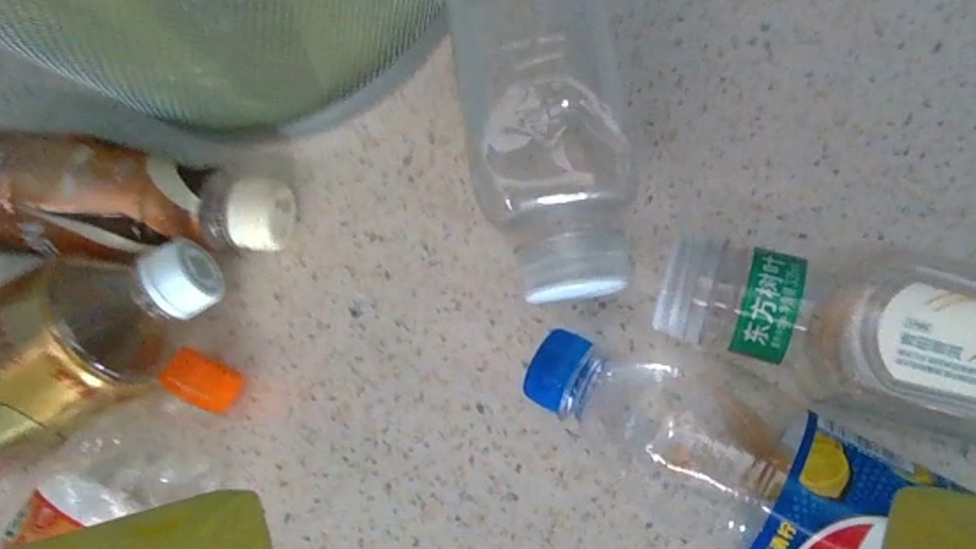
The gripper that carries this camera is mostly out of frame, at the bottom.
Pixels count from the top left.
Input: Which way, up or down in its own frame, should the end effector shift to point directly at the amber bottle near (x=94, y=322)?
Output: Down
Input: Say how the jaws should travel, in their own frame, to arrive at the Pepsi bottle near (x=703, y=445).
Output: 1.9 in to the right / 3.7 in down / 4.9 in forward
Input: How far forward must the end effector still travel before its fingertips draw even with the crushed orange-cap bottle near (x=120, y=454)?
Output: 5.6 in
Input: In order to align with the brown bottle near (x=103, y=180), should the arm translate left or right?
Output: Left
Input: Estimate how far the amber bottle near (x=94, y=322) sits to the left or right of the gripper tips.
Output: 7.3 in to the left
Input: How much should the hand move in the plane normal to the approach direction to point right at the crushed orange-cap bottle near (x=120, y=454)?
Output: 7.0 in to the left / 4.5 in down
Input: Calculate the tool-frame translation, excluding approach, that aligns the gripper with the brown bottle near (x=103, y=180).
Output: 7.7 in to the left / 0.9 in down
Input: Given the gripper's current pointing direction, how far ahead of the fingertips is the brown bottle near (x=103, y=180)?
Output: 8.0 in
